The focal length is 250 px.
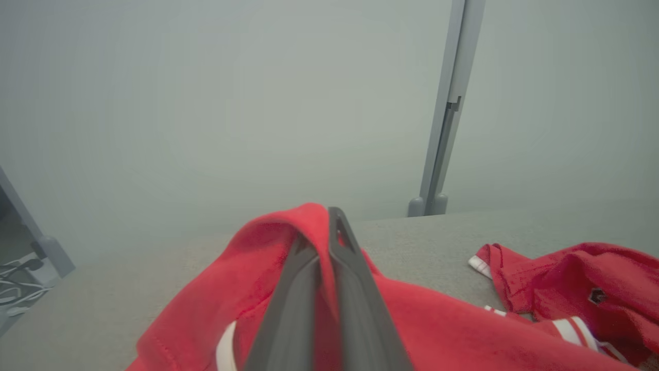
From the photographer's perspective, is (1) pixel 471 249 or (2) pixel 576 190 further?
(2) pixel 576 190

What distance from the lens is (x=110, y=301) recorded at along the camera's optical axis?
0.860 feet

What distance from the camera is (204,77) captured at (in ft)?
1.576

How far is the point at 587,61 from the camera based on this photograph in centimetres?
58.3

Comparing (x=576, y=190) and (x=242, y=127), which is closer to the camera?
(x=242, y=127)

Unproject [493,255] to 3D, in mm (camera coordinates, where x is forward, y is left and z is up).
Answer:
(274, -180, -64)

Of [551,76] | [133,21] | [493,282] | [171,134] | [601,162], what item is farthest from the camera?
[601,162]

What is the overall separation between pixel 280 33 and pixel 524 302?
21.49 inches

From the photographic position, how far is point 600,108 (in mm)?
646

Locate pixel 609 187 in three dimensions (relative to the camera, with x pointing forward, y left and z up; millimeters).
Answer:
(783, -922, 32)

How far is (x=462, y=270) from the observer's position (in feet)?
0.952

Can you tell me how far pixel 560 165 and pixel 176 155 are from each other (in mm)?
1027

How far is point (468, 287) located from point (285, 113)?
0.457m

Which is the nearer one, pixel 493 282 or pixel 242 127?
pixel 493 282

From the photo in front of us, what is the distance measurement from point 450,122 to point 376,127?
195 millimetres

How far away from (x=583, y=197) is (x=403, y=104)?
0.723 meters

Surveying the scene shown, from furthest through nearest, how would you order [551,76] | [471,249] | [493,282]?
[551,76]
[471,249]
[493,282]

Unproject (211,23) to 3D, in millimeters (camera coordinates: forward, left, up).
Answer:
(442, 213, 312)

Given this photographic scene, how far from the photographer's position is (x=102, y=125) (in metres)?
0.483

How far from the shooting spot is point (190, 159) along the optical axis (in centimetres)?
54.7

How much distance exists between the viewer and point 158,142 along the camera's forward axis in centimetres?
51.9

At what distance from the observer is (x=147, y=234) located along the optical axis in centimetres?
61.1

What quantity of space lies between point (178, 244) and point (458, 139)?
0.655m
